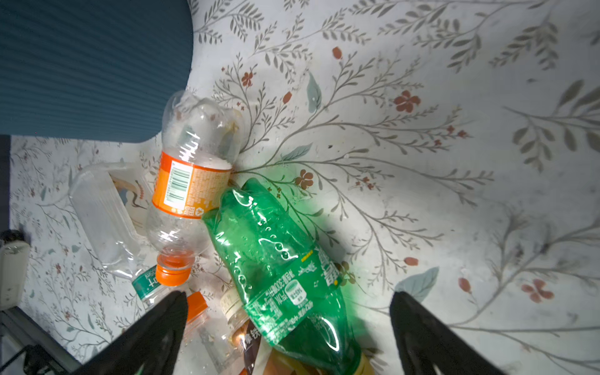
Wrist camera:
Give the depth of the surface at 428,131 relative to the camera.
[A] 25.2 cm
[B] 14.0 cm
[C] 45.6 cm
B
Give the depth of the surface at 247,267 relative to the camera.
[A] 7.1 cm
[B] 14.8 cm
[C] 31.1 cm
B
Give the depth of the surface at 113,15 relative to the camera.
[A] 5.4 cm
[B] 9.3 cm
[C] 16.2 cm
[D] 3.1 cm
C
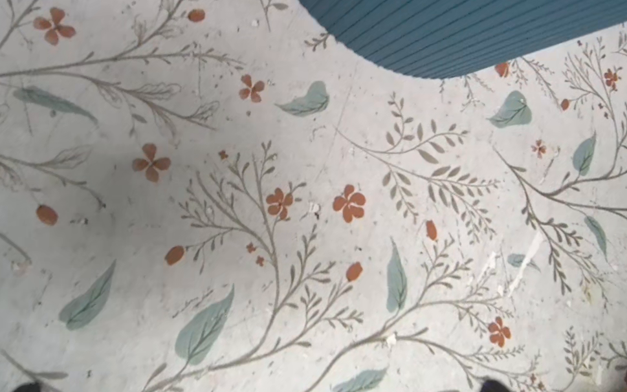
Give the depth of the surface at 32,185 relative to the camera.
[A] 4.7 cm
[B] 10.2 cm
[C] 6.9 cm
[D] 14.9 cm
D
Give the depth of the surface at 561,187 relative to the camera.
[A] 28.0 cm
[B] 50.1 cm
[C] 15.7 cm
A
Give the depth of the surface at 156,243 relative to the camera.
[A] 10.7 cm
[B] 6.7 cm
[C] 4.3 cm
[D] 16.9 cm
D
